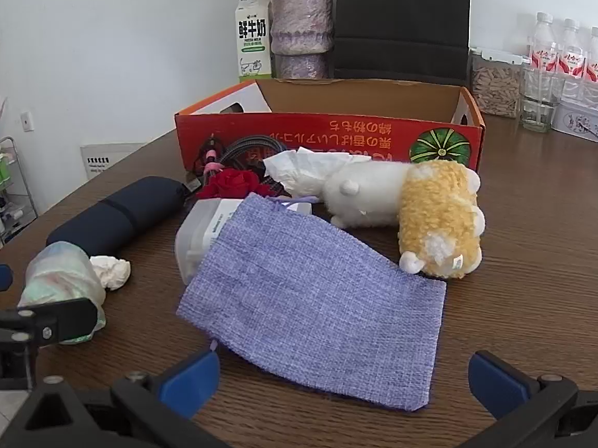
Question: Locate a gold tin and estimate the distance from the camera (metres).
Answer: gold tin not found

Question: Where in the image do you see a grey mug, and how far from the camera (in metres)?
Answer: can't see any grey mug

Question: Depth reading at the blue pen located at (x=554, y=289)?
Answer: no blue pen visible

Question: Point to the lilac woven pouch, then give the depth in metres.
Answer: (x=316, y=302), 0.214 m

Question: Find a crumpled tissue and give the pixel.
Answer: (x=301, y=168)

